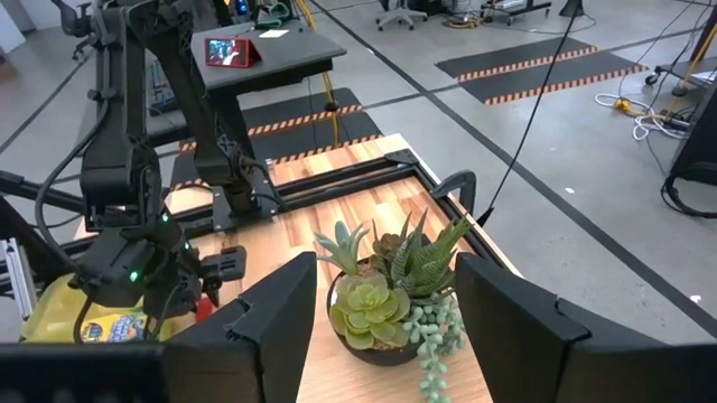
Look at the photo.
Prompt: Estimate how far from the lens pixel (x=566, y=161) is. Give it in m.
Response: Somewhere near 2.254 m.

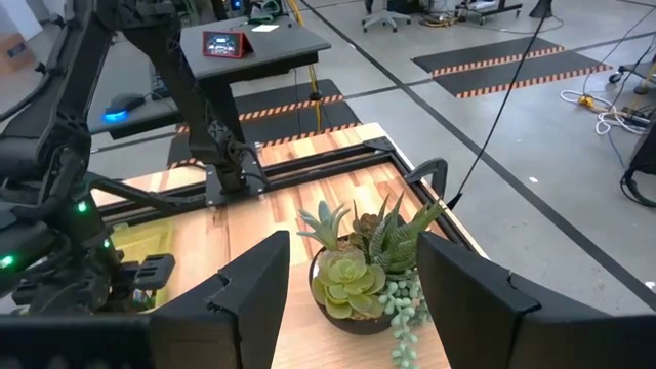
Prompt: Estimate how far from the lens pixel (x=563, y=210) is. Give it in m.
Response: Somewhere near 1.804 m.

